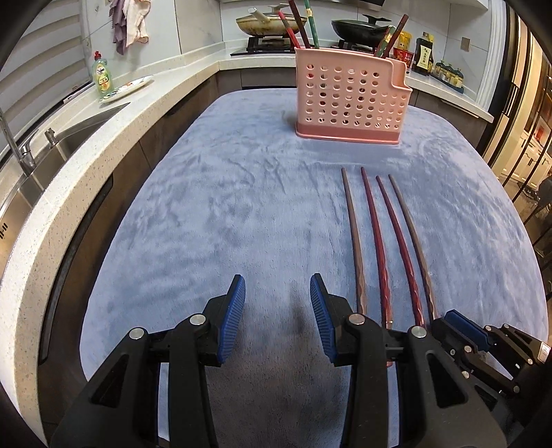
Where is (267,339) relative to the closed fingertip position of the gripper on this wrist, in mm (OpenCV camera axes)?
(-7, 55, 16)

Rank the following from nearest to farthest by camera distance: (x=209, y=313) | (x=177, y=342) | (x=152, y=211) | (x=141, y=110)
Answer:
(x=177, y=342)
(x=209, y=313)
(x=152, y=211)
(x=141, y=110)

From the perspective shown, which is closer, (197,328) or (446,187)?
(197,328)

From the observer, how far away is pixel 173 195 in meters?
0.25

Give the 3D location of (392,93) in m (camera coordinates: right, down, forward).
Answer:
(0.173, -0.194, 0.238)

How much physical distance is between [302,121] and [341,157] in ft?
0.28

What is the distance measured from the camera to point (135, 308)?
15.8 cm

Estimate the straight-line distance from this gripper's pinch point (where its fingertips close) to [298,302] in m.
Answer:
0.05

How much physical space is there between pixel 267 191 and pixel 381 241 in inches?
5.37

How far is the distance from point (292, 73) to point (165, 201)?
0.67 metres

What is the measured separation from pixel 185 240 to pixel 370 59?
32.4 cm

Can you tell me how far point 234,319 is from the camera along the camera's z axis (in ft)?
0.30

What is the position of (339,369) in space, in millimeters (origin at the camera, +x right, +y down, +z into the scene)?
(48, 111, 129)

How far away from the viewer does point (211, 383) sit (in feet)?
0.41

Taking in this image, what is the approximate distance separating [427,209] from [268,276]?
21.2 cm

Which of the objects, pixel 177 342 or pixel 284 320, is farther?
pixel 284 320

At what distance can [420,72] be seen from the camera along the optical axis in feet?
2.33

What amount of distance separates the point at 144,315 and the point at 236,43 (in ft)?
4.54

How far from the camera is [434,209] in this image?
21.8cm

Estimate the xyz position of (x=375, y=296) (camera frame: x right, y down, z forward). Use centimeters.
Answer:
(8.6, 6.3, 16.3)

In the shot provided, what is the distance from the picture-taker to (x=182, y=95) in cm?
41.1

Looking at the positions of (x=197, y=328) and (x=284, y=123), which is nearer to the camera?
(x=197, y=328)

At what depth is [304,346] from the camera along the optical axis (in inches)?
5.60

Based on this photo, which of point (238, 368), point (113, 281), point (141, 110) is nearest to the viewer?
point (238, 368)

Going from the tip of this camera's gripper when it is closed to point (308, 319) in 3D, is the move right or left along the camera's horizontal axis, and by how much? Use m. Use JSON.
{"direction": "right", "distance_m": 0.026}

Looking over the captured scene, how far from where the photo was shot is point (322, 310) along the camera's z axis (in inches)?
3.57

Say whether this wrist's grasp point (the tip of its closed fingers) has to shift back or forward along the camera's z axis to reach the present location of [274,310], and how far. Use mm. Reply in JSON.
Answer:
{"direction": "forward", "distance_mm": 31}
